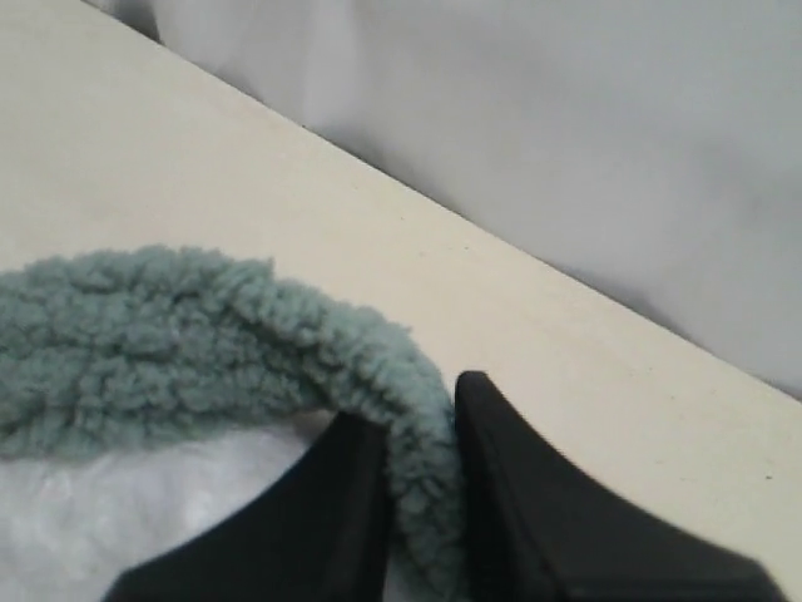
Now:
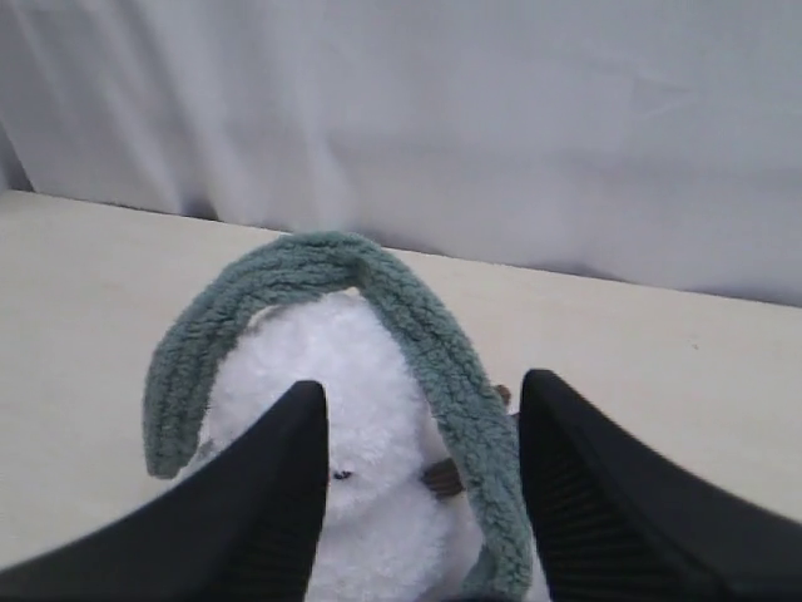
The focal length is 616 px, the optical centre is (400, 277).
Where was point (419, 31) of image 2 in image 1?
out of view
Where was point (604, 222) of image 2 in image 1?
[706, 259]
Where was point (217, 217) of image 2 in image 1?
[158, 37]
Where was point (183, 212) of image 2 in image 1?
[115, 13]
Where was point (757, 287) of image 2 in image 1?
out of view
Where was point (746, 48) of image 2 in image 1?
out of view
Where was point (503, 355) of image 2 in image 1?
hidden
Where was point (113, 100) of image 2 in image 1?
out of view
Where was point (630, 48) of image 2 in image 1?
out of view
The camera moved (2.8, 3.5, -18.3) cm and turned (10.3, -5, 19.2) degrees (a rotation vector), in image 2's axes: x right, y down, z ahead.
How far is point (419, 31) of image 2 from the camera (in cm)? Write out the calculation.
In image 1: out of view, so can't triangulate
Depth by eye ≈ 45.9 cm
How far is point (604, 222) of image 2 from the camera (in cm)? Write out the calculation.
In image 1: (706, 259)
Lens distortion: small
Without the rotation = (706, 259) rotated by (-10.3, 5, -19.2) degrees = (768, 256)
Parallax in x = 768 - 604 = 164 px
Pixels from centre = 768 - 400 = 368 px
Depth = (focal length · move right - pixels from centre · move ahead) / parallax = (616 · 2.8 - 368 · (-18.3)) / 164 = (1724.8 - (-6734.4)) / 164 = 8459.2 / 164 = 51.6 cm
